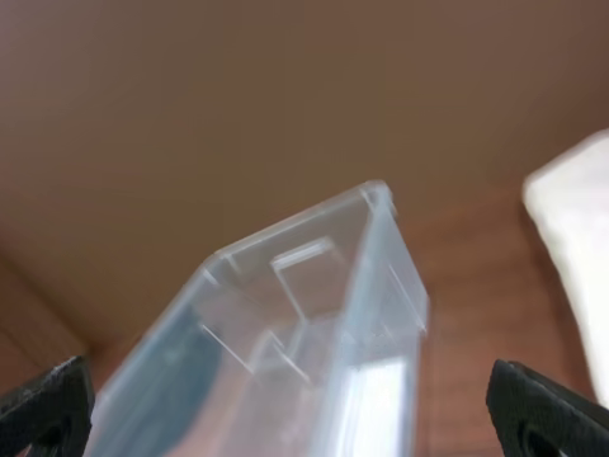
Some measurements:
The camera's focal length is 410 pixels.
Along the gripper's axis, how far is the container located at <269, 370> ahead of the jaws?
0.314 meters
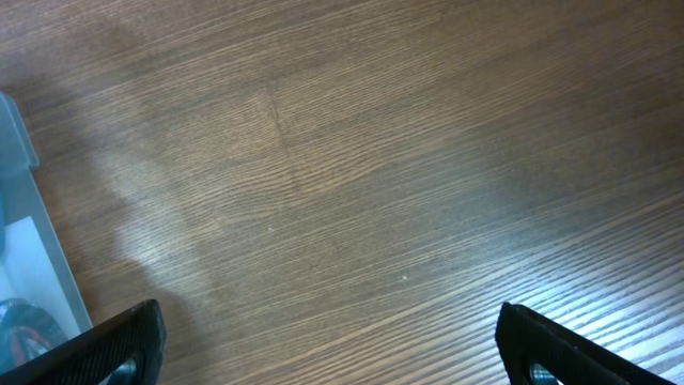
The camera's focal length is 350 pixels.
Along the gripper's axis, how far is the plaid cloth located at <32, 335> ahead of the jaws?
0.093 meters
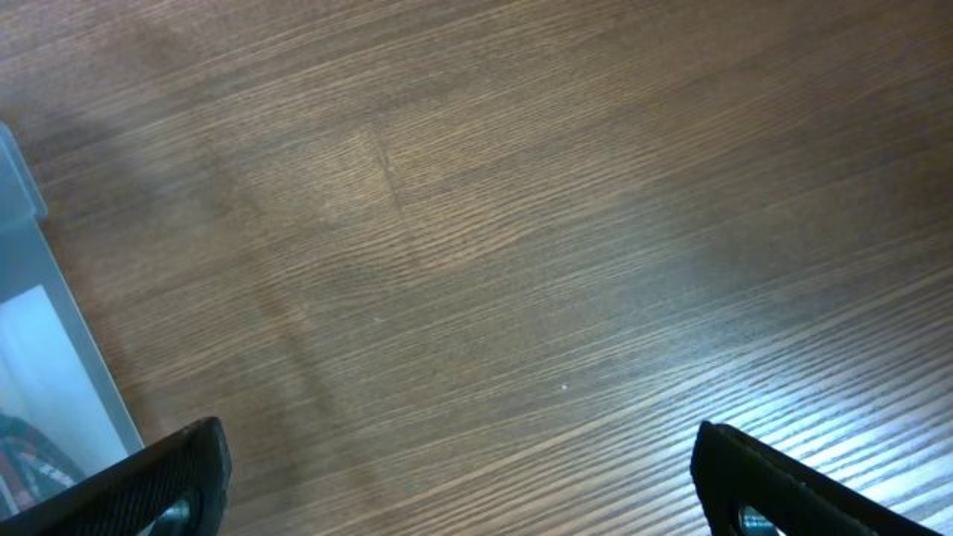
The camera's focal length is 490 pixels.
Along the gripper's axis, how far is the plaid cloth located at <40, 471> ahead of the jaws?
0.128 meters
